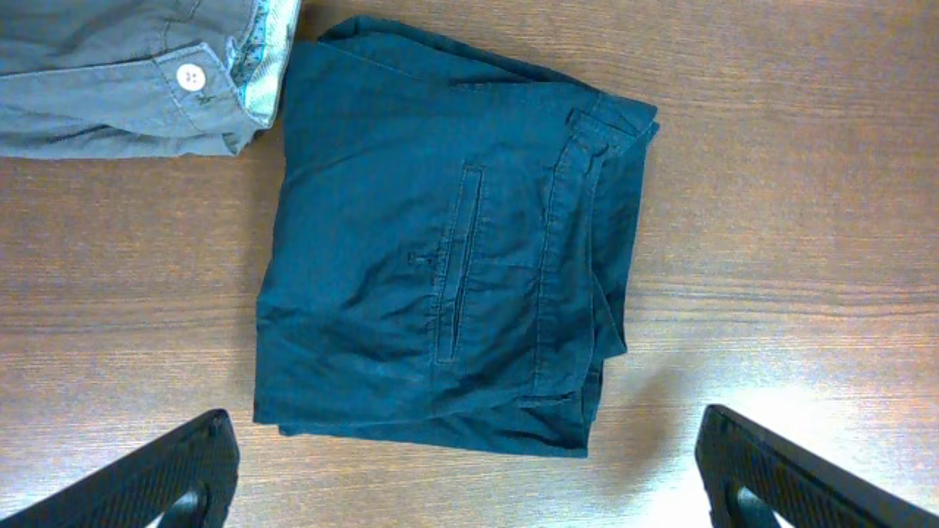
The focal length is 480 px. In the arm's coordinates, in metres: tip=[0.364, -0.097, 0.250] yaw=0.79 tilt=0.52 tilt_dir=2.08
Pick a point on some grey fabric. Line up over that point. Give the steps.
Grey fabric: at (96, 103)
Spot straight below the gripper: (415, 329)
Offset right in the picture ≈ -0.190 m
Offset up in the picture ≈ 0.133 m
Picture right, in the arm's axes = (cos(yaw), sin(yaw)) = (cos(0.79), sin(0.79)) = (0.704, 0.710)
Picture up, in the arm's axes = (-sin(yaw), cos(yaw)) = (-0.710, 0.704)
Move = offset right * picture right + offset up * picture up = -0.190 * (0.704, 0.710) + 0.133 * (-0.710, 0.704) = (-0.228, -0.041) m
Goal = tip + move = (0.364, -0.097) + (-0.228, -0.041) = (0.136, -0.138) m
Length of the move = sqrt((-0.228)^2 + (-0.041)^2) = 0.232 m
Lined up before moving (within 0.02 m)? 0.232 >= 0.02, so no
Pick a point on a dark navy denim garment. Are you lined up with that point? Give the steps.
Dark navy denim garment: at (442, 299)
Spot straight below the gripper: (415, 329)
Offset right in the picture ≈ 0.017 m
Offset up in the picture ≈ 0.020 m
Picture right, in the arm's axes = (cos(yaw), sin(yaw)) = (cos(0.79), sin(0.79)) = (0.704, 0.710)
Picture up, in the arm's axes = (-sin(yaw), cos(yaw)) = (-0.710, 0.704)
Move = offset right * picture right + offset up * picture up = 0.017 * (0.704, 0.710) + 0.020 * (-0.710, 0.704) = (-0.002, 0.026) m
Goal = tip + move = (0.364, -0.097) + (-0.002, 0.026) = (0.362, -0.071) m
Length of the move = sqrt((-0.002)^2 + 0.026^2) = 0.026 m
Lined up (within 0.02 m)? 0.026 >= 0.02, so no
